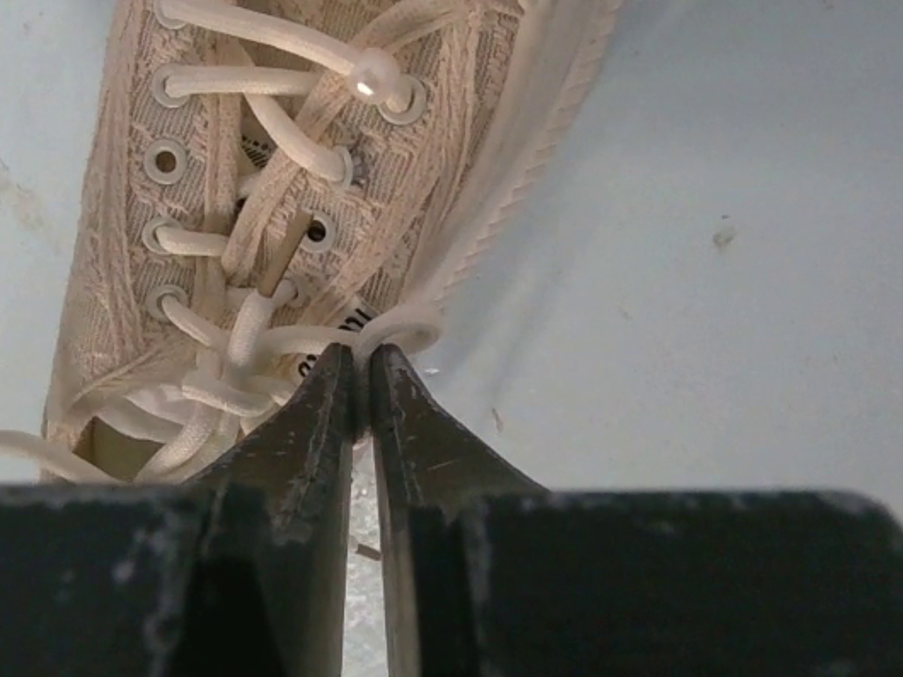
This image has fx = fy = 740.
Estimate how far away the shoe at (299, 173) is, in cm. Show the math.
Physical size ≈ 8.4 cm
Endpoints: (100, 102), (490, 242)
Size in pixels = √((490 − 100)² + (242 − 102)²) = 414 px
Depth = focal length × physical size ÷ size in pixels = 740 × 8.4 ÷ 414 = 15.0 cm
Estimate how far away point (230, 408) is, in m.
0.15
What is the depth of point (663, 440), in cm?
19.3
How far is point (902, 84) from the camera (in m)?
0.15
